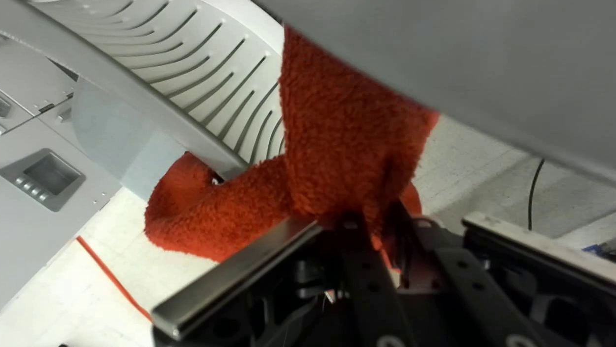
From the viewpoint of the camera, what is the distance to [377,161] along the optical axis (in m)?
0.138

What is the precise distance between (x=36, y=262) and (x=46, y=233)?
63 mm

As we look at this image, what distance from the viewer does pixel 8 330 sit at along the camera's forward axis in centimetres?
210.3

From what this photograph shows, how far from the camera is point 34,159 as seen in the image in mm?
788

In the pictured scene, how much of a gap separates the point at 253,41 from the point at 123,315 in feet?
6.129

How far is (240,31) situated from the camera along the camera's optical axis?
50.2cm

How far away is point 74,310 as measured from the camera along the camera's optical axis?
1906 millimetres

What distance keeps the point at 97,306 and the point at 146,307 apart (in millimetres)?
284

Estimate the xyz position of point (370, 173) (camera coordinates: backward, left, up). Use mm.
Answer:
(-139, -24, 0)

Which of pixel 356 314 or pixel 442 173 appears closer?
pixel 356 314

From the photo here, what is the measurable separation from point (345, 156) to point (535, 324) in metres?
0.079

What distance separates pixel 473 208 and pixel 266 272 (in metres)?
1.182

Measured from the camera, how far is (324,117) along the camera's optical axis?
0.136 meters

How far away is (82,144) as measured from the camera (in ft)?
2.465

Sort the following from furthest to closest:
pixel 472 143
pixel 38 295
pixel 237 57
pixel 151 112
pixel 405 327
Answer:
pixel 38 295
pixel 472 143
pixel 237 57
pixel 151 112
pixel 405 327

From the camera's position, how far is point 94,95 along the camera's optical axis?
67.8 centimetres

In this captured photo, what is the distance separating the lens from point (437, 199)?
1.170 m

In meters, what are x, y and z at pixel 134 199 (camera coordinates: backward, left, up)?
(-1.419, 0.687, -0.101)

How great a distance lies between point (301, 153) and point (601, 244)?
1.383m

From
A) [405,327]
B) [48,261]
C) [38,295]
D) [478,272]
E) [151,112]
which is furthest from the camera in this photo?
[38,295]

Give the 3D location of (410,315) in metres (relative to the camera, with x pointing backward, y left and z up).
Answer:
(-0.084, -0.024, -0.033)

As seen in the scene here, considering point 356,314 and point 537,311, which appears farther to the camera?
point 537,311

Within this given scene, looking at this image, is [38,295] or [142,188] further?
[38,295]
